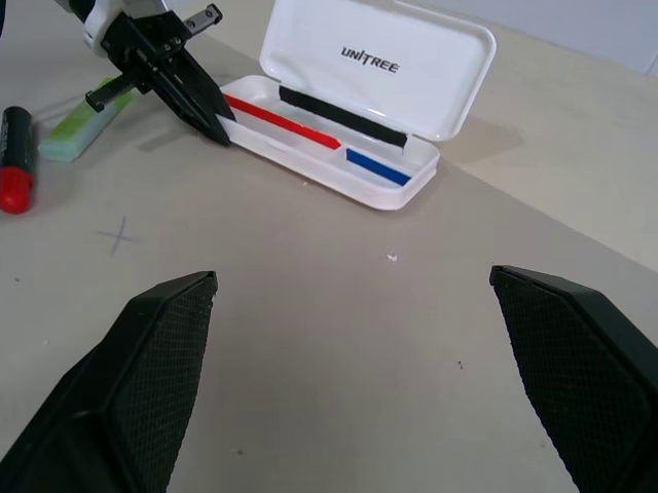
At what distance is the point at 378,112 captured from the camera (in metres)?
0.314

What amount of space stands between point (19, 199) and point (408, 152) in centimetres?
26.2

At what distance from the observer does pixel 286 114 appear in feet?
1.152

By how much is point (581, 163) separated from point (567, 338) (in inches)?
12.62

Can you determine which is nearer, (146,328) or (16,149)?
(146,328)

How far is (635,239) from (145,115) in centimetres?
38.4

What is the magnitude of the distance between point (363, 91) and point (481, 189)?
0.119m

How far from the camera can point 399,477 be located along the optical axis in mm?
147

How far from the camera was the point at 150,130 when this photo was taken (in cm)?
32.5

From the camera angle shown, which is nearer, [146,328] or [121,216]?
[146,328]

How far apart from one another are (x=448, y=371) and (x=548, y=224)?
149 mm

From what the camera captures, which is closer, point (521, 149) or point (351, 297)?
point (351, 297)

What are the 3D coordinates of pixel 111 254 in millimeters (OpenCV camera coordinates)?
(-120, 4, 226)

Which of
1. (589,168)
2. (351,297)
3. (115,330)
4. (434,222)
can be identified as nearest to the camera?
(115,330)

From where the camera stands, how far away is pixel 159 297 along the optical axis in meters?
0.075

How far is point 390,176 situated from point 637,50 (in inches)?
19.01

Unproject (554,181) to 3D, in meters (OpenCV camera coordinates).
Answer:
(0.178, -0.051, 0.309)

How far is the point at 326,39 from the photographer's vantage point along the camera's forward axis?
12.67 inches

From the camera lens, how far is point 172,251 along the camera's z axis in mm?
228

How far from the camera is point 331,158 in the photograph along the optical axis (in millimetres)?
306

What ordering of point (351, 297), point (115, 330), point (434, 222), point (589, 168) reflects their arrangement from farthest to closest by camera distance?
point (589, 168) → point (434, 222) → point (351, 297) → point (115, 330)

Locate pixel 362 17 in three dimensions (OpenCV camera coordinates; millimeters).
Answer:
(30, -176, 306)

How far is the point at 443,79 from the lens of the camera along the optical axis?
0.936 ft
